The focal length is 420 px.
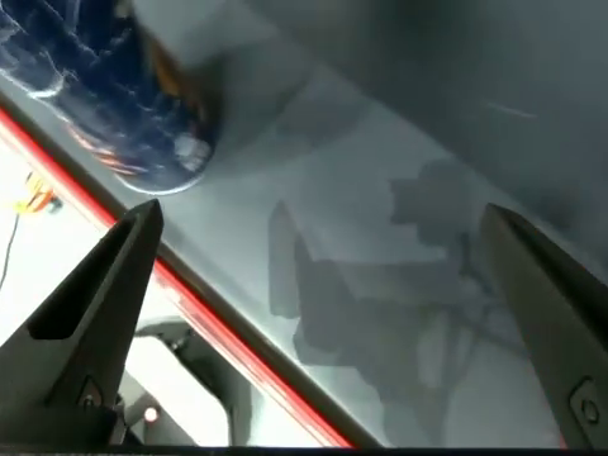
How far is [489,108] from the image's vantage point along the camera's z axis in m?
0.241

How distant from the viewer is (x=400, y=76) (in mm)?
247

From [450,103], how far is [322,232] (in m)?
0.107

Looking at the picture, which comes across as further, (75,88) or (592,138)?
(592,138)

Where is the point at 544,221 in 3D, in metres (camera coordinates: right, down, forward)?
(0.132, -0.004, 0.229)

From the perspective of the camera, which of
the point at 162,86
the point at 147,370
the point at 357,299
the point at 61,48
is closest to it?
the point at 61,48

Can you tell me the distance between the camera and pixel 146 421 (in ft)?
2.984

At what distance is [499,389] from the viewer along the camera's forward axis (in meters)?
0.216

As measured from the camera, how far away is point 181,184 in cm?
24.1

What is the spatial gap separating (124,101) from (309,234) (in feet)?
0.387

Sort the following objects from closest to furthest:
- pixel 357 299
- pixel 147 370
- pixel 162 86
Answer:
pixel 162 86 → pixel 357 299 → pixel 147 370

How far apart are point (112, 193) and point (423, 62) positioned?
7.87 inches

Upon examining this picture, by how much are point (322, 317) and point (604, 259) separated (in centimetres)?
15.4

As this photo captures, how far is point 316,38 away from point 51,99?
160 millimetres

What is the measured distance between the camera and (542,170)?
233 mm

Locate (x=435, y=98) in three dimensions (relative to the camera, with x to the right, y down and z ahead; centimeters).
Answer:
(7.7, -7.6, 24.4)

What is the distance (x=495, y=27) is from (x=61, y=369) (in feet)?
0.902

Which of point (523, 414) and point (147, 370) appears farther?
point (147, 370)

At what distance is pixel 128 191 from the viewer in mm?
241

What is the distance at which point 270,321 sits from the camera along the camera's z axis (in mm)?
231

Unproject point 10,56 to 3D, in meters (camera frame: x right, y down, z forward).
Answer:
(-0.092, -0.054, 0.127)

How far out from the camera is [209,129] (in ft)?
0.799

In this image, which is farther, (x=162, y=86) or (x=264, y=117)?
(x=264, y=117)
